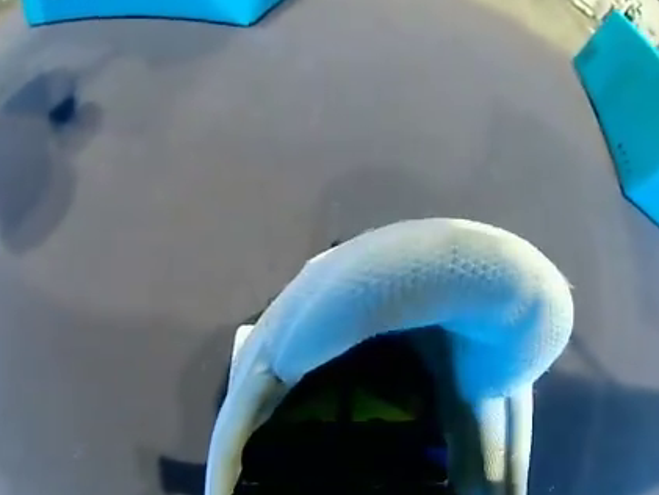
Input: What's the distance from my viewpoint to the point at column 229, row 113 in millimetres? Digits only.
Output: 189
Input: Say the depth of the point at column 146, row 282. (in millimetres) Digits only.
Output: 141
Input: Can you measure the point at column 568, row 256 to the point at column 162, row 343 in millimetres? Digits only.
Output: 261
